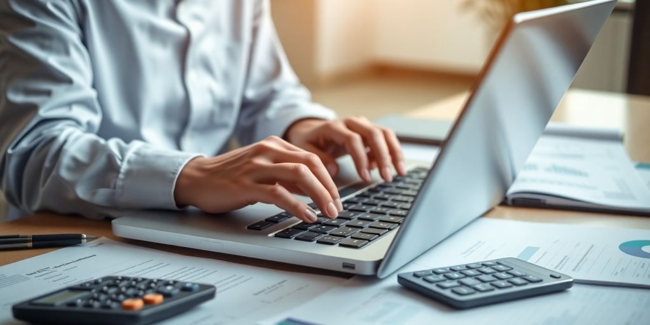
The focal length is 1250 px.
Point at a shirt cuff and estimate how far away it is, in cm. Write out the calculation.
Pixel: (150, 178)
Edges: (117, 205), (181, 152)
Apparent size = √((181 - 117)² + (205 - 152)²) = 83 px
Physical size ≈ 9.1 cm
Distance from the camera = focal length · physical size / apparent size = 1250 · 9.1 / 83 = 137.0 cm
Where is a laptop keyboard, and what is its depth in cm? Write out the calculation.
Pixel: (356, 214)
Edges: (248, 228), (416, 194)
Apparent size = √((416 - 248)² + (228 - 194)²) = 171 px
Physical size ≈ 17.9 cm
Distance from the camera = focal length · physical size / apparent size = 1250 · 17.9 / 171 = 130.8 cm
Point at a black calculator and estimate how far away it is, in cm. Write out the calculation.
Pixel: (485, 282)
Edges: (400, 283), (572, 279)
Apparent size = √((572 - 400)² + (283 - 279)²) = 172 px
Physical size ≈ 15.9 cm
Distance from the camera = focal length · physical size / apparent size = 1250 · 15.9 / 172 = 115.6 cm
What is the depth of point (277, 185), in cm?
127.9
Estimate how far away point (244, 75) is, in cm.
187.1
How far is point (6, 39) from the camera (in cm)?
145.8
